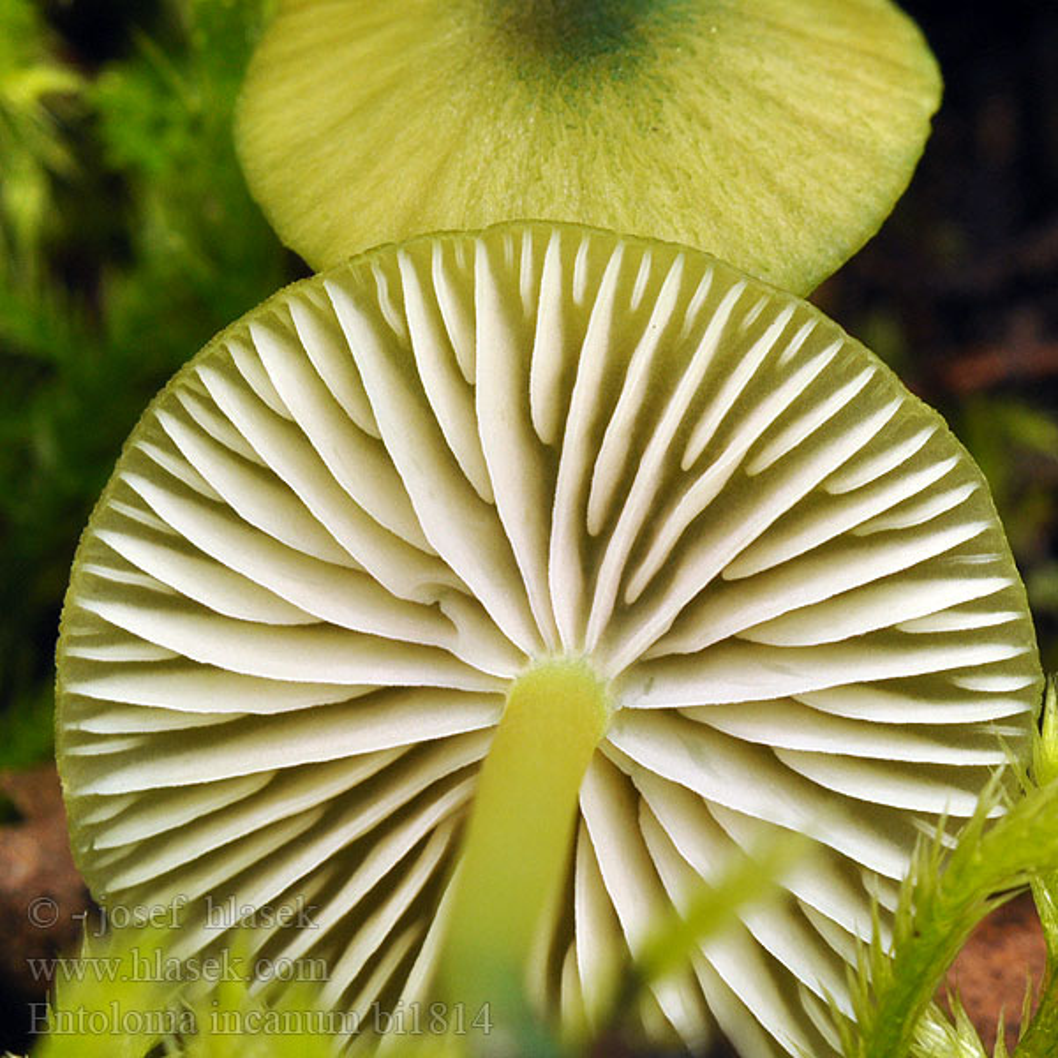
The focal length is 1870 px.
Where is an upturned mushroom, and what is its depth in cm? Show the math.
Position in the image: (538, 633)
Edge pixels: (66, 640), (1025, 619)
Size in the image = √((1025 - 66)² + (640 - 619)²) = 959 px
True size ≈ 2.2 cm
Distance from the camera = focal length × true size / size in the image = 1870 × 2.2 / 959 = 4.3 cm
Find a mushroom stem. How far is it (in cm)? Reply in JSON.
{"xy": [522, 833], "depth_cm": 4.0}
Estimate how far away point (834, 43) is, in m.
0.05
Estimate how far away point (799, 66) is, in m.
0.04
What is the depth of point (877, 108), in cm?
4.5
